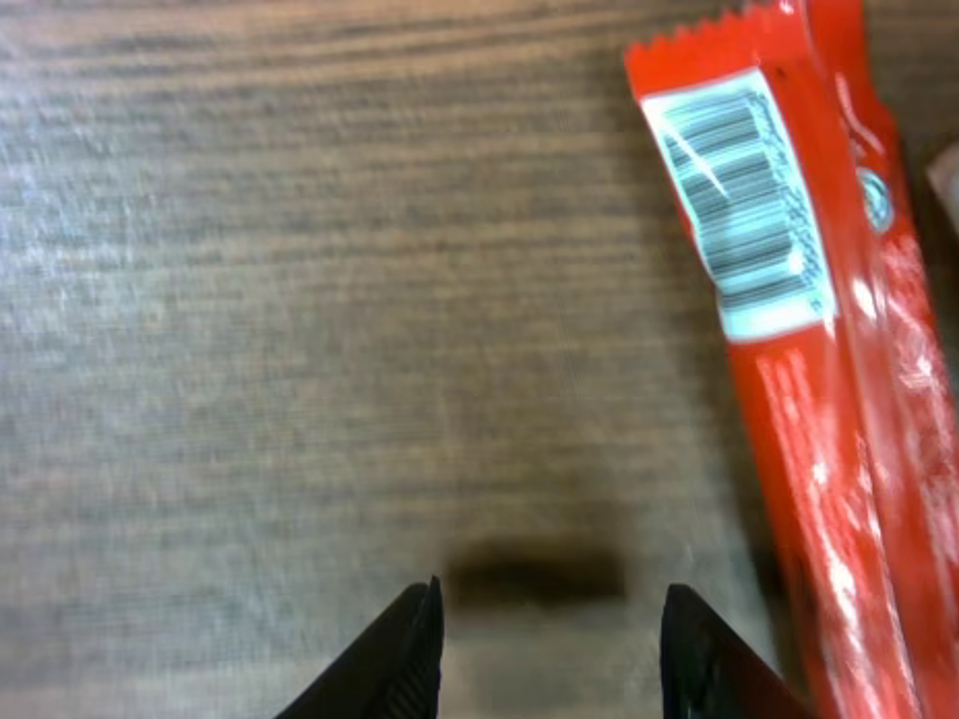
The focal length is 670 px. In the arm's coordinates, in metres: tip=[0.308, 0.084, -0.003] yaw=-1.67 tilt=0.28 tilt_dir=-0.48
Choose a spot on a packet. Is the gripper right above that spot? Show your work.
Packet: pixel (771, 124)
Spot straight below the gripper: (544, 585)
Error right in the image ≈ 0.027 m
Error up in the image ≈ 0.066 m
Image right, in the arm's axes = (cos(yaw), sin(yaw)) = (cos(-1.67), sin(-1.67)) = (-0.099, -0.995)
Image up, in the arm's axes = (-sin(yaw), cos(yaw)) = (0.995, -0.099)
Move = error right × image right + error up × image up = 0.027 × (-0.099, -0.995) + 0.066 × (0.995, -0.099) = (0.063, -0.033) m
New position = tip + move = (0.308, 0.084) + (0.063, -0.033) = (0.371, 0.051) m
Distance to move = √(0.063² + (-0.033)²) = 0.071 m
Lined up (within 0.02 m)? 0.071 ≥ 0.02, so no
